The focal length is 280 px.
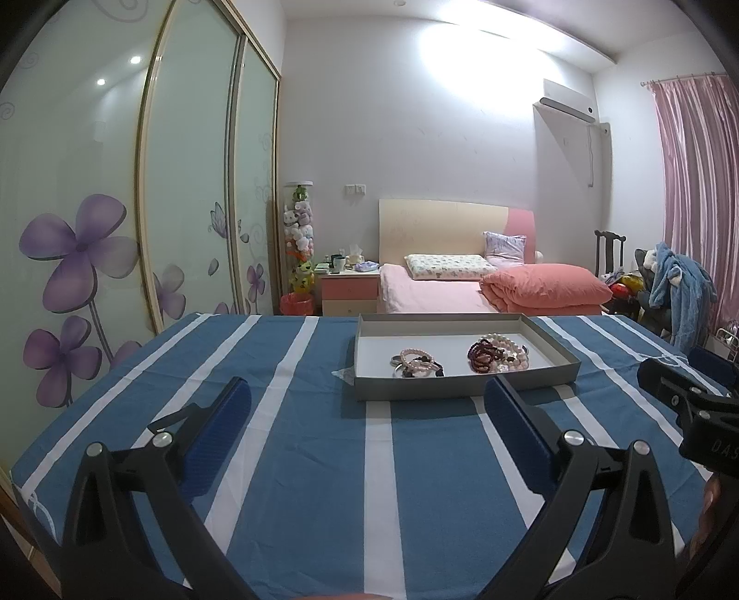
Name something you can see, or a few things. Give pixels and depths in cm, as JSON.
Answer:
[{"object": "shallow grey tray", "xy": [462, 386], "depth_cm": 31.9}, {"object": "pink bed", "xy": [462, 296], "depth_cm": 168.5}, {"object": "nightstand", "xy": [351, 293], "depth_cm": 217.3}]

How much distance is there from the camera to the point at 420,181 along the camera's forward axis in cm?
225.1

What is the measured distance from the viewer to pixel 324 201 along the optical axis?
229.0cm

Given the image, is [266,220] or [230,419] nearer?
[230,419]

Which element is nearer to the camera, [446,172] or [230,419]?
[230,419]

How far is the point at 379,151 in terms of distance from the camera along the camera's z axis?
7.122 feet

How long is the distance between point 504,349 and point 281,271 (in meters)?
2.28

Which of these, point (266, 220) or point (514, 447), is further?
point (266, 220)

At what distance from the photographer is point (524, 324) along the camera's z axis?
1.622 ft

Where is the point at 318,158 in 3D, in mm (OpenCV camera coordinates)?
(-434, -1212, 2175)

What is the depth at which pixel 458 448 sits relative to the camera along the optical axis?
0.813 feet

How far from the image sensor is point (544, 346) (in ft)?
1.37

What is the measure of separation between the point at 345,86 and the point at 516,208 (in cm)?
191.0

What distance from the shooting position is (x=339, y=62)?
73.91 inches

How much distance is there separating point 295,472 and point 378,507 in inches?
3.24

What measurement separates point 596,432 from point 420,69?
2824 mm

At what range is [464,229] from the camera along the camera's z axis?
7.560ft

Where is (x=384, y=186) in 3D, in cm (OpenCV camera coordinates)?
(13.0, -96.5, 226.3)
